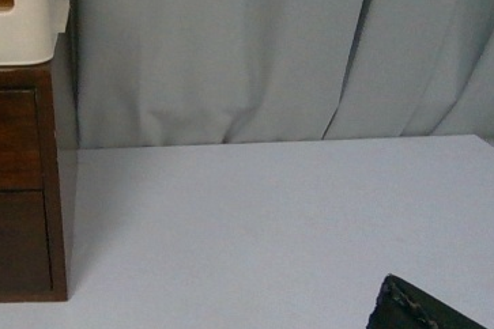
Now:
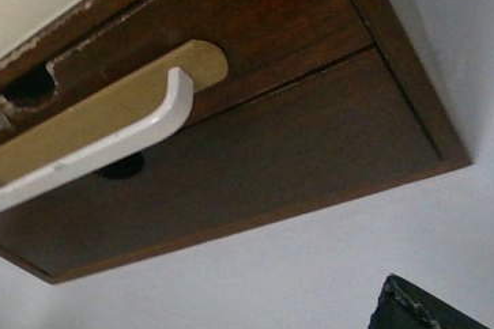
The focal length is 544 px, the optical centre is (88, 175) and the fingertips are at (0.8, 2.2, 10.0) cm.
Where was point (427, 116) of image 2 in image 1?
[54, 253]
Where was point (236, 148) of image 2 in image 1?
out of view
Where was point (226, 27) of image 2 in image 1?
out of view
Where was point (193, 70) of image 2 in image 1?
out of view
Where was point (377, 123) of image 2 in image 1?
[25, 245]
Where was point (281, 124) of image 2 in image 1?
out of view
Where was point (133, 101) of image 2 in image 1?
out of view
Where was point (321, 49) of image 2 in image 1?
[14, 178]
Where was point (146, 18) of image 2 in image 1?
out of view
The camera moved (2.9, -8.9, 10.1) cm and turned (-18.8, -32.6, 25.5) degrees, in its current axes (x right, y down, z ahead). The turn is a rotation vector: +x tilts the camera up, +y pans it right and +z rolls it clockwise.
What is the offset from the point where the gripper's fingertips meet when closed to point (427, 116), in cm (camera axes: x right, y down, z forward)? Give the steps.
In image 1: (54, 253)
Lens distortion: small
Without the rotation = (54, 253) rotated by (18.8, 32.6, -25.5) degrees = (383, 2)
Shift in y = 2 - 116 = -114 px
Pixels from centre = 2 - 175 = -173 px
Depth = (focal length * move down - pixels from centre * move ahead) / shift = (544 * (-8.9) - (-173) * 10.1) / (-114) = (-4841.6 - (-1747.3)) / (-114) = -3094.3 / (-114) = 27.1 cm
Right of the camera ~ 17.1 cm
Down from the camera ~ -3.0 cm
From the fingertips = (right, down, depth) - fingertips = (17.1, -3.0, 27.1) - (0.8, 2.2, 10.0) = (16.3, -5.2, 17.1) cm
If I closed now, would that point be between the fingertips? no
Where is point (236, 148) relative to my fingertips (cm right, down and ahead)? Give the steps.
In image 1: out of view, so can't triangulate
Depth ~ 31.8 cm
Right of the camera = (x - centre x) * depth / focal length = (236 - 88) * 31.8 / 544 = 8.7 cm
Down from the camera = (y - centre y) * depth / focal length = (148 - 175) * 31.8 / 544 = -1.6 cm
From the fingertips = (right, down, depth) - fingertips = (8.7, -1.6, 31.8) - (0.8, 2.2, 10.0) = (7.9, -3.8, 21.8) cm
If I closed now, would that point be between the fingertips? no
